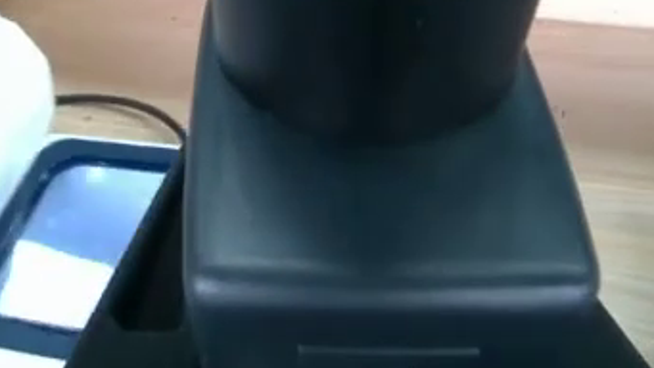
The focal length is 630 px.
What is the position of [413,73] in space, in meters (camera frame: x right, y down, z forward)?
(0.008, -0.011, 0.061)

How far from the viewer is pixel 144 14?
48.1 centimetres

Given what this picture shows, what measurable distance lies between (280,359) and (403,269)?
1.6 centimetres

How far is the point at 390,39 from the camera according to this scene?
58mm

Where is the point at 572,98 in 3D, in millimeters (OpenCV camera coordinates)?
(152, -54, 398)

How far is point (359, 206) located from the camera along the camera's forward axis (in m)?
0.063

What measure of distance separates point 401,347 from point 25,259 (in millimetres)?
196

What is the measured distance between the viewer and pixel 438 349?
64mm

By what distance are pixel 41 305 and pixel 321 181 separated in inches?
7.03

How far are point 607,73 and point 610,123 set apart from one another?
51 mm

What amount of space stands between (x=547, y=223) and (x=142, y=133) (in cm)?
34.3

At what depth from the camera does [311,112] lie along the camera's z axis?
2.56 inches

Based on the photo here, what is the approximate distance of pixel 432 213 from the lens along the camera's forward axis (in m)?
0.063

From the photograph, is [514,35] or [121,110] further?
[121,110]

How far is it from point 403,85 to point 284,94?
0.041 ft

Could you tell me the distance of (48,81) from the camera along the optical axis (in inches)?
11.74

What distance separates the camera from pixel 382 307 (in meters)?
0.059

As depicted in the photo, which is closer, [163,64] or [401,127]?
[401,127]

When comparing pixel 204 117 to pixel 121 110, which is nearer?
pixel 204 117

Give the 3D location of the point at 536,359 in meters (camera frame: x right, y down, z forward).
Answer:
(0.021, 0.018, 0.066)

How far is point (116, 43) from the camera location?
0.451 m
